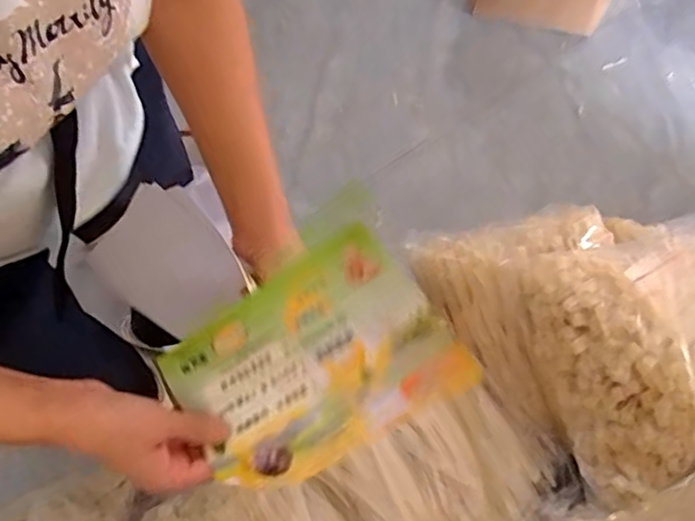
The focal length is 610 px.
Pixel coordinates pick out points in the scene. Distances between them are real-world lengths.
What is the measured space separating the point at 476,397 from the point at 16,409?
70.3 cm

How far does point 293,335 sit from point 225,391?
0.07 metres

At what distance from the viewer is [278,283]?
1.426 ft

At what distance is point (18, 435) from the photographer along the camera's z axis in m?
0.37

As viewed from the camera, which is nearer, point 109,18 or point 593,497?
point 109,18

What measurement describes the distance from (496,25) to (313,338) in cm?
145.2

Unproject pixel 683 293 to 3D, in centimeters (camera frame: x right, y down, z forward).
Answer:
(49.3, 4.8, 88.8)

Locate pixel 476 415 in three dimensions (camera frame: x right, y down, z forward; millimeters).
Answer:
(197, 236, 925)

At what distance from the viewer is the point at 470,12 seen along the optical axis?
1.66m

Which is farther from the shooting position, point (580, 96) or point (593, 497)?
point (580, 96)

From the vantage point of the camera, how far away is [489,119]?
1.56m

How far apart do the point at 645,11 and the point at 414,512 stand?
62.41 inches

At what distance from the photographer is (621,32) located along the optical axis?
1.67 meters

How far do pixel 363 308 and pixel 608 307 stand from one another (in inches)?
21.22

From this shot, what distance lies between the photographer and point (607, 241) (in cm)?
103.0

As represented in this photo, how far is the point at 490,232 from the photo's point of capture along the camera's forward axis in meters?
0.97

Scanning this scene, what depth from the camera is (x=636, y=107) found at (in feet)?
5.22

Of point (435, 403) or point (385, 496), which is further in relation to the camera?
point (435, 403)

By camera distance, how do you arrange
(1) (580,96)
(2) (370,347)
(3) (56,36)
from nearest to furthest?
(3) (56,36) → (2) (370,347) → (1) (580,96)

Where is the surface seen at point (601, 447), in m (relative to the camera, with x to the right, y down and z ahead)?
(0.345, 0.253, 0.822)

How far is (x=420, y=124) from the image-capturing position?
153.9cm

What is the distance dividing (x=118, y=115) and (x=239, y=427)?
29.1 centimetres

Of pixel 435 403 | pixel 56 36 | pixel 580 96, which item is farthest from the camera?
pixel 580 96
